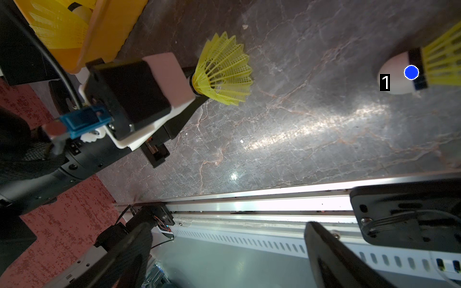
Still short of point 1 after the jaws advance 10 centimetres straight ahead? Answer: nope
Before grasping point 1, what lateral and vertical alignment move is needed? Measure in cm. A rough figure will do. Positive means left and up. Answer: (-12, 8)
